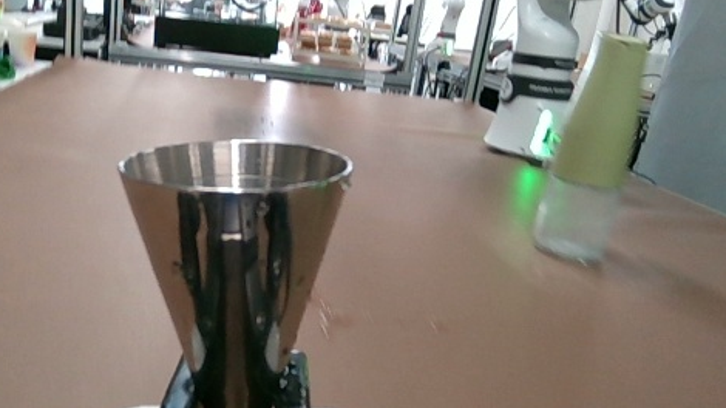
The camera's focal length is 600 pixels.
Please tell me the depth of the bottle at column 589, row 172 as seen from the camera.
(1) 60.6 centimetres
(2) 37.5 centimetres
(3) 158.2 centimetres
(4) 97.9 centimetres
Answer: (1) 60.6 centimetres
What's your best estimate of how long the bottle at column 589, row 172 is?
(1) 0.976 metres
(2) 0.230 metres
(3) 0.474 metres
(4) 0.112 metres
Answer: (2) 0.230 metres
